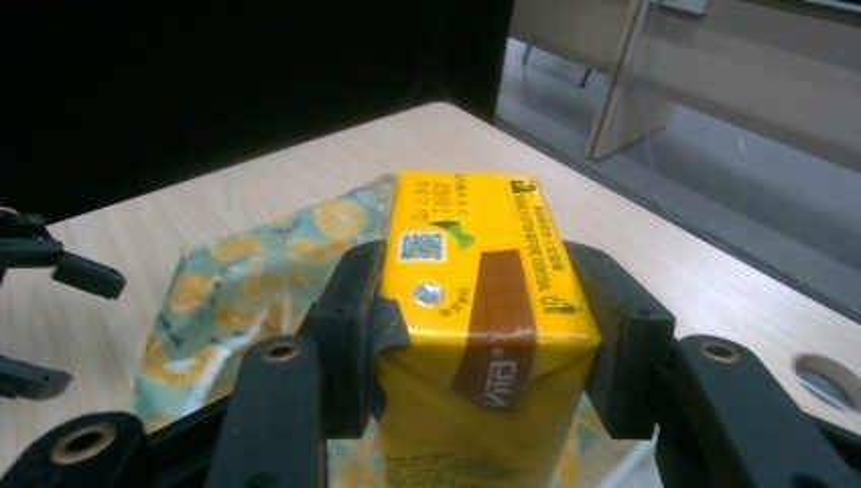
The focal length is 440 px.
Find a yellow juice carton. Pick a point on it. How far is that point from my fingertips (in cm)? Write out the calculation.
Where the fingertips would meet: pixel (464, 269), depth ≈ 11.2 cm
Yellow juice carton: pixel (478, 306), depth ≈ 7.9 cm
Forward = object depth - fingertip depth = 7.9 - 11.2 = -3.3 cm
Right of the fingertips ≈ 0.0 cm
Down from the fingertips ≈ 0.5 cm
Total distance = √(forward² + right² + down²) = √((-3.3)² + 0.0² + 0.5²) = 3.3 cm
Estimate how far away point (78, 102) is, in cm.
65.1
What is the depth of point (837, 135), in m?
1.21
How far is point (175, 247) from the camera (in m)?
0.42
